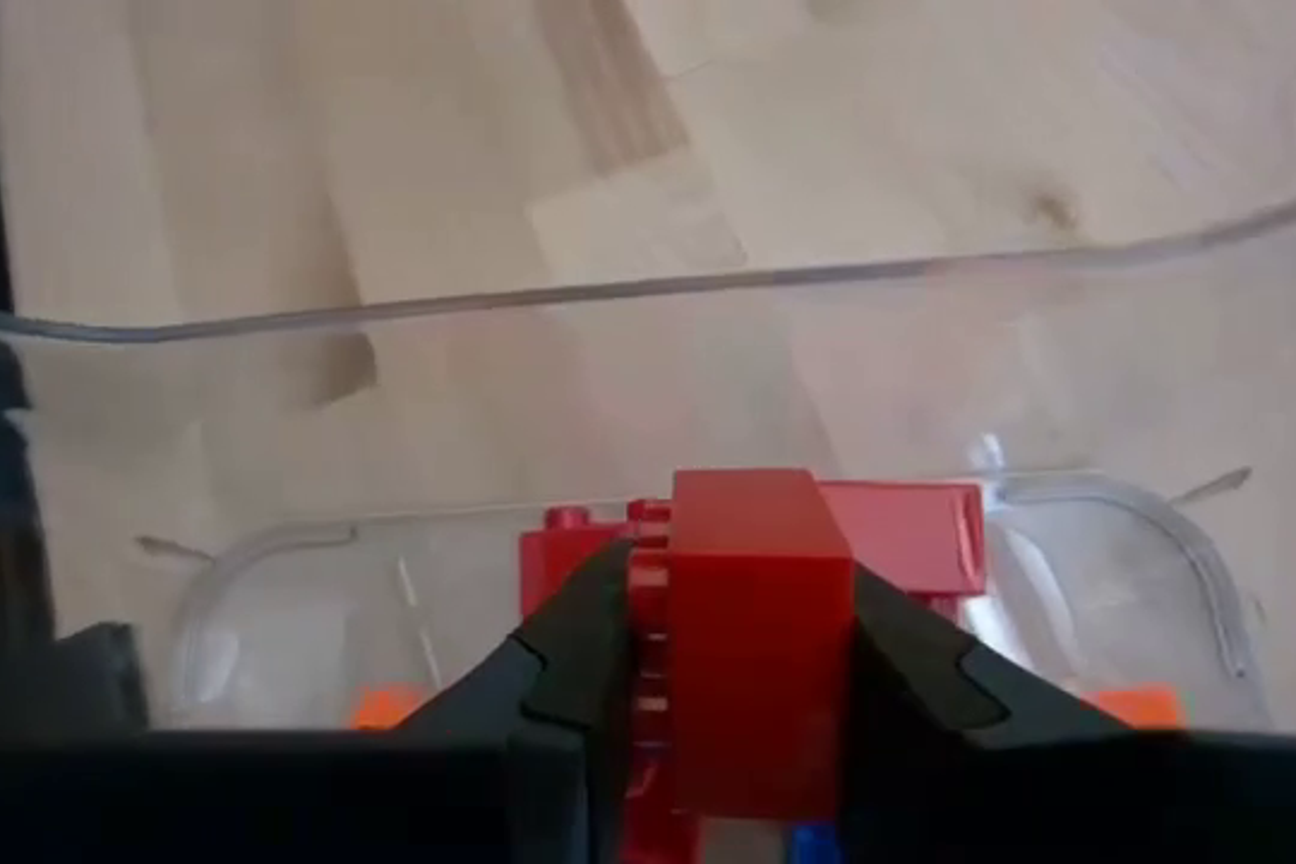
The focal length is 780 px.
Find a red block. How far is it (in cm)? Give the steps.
Pixel: (757, 630)
Endpoints: (670, 646), (848, 646)
Span in pixels = 848 - 670 = 178 px
True span ≈ 1.8 cm
Depth = focal length × true span / span in pixels = 780 × 1.8 / 178 = 7.9 cm
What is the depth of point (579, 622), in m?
0.078
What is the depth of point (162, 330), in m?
0.203
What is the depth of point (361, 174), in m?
0.211
